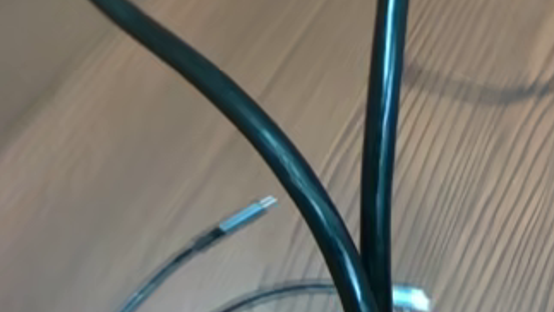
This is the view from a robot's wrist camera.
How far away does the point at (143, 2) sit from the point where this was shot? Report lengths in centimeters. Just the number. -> 53.6
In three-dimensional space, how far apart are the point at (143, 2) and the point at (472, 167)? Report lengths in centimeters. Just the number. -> 32.9
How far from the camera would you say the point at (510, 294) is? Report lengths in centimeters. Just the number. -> 37.3
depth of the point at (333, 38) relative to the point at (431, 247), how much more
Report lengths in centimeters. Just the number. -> 9.9
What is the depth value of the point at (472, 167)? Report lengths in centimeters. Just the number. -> 42.2
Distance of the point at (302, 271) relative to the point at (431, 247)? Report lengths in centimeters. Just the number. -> 9.5
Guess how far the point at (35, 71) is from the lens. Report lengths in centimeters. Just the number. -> 51.3
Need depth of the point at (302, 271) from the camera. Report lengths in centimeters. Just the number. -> 40.2
